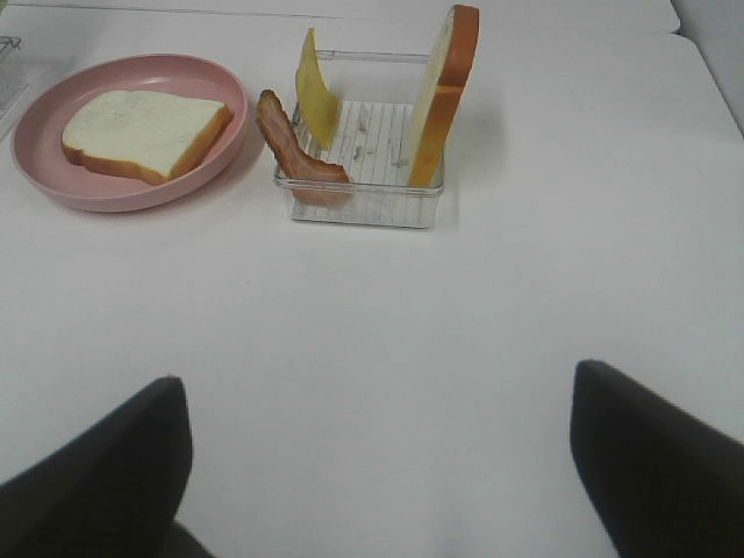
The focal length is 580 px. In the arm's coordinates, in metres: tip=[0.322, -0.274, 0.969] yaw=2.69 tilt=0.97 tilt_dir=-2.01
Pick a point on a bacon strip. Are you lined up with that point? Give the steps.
Bacon strip: pixel (300, 167)
Where the gripper would land if lowered vertically: below the picture
Offset right in the picture ≈ -0.054 m
Offset up in the picture ≈ 0.277 m
Picture right, in the arm's axes = (cos(yaw), sin(yaw)) = (cos(2.69), sin(2.69)) = (-0.900, 0.436)
Picture up, in the arm's axes = (-sin(yaw), cos(yaw)) = (-0.436, -0.900)
Move = offset right × picture right + offset up × picture up = -0.054 × (-0.900, 0.436) + 0.277 × (-0.436, -0.900) = (-0.072, -0.273) m
New position = tip + move = (0.322, -0.274) + (-0.072, -0.273) = (0.250, -0.547) m
Distance to move = √((-0.072)² + (-0.273)²) = 0.282 m
Lined up (within 0.02 m)? 0.282 ≥ 0.02, so no
